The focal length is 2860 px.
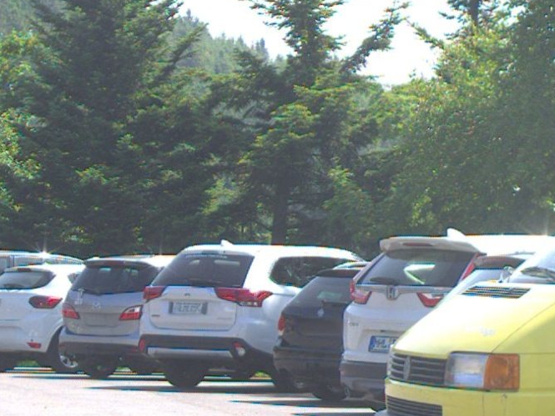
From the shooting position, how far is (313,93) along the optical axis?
176ft

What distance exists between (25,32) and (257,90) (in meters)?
9.10

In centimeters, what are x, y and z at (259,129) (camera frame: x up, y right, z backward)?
(142, -33, -5261)

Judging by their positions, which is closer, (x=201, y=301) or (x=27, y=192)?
(x=201, y=301)

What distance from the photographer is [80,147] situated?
51.8 metres

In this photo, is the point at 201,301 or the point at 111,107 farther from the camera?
the point at 111,107

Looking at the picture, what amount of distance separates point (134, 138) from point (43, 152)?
24.6 ft

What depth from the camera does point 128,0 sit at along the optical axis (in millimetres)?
52822

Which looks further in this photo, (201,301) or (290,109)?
(290,109)

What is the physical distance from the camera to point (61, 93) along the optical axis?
5354 centimetres

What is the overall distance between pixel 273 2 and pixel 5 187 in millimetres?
6766

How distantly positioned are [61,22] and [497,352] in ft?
137

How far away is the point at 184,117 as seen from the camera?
52692 mm

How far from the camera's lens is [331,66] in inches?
2091

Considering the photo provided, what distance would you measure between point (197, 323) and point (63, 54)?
29.3 m

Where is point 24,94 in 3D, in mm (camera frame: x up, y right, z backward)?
(2379, -5359, -60505)

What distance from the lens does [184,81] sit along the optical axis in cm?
5379

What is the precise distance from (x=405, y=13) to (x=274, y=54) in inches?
101

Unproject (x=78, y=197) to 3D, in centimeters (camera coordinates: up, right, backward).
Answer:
(20, -381, -5441)

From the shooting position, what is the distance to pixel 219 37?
176 feet

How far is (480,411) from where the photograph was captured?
13.0m
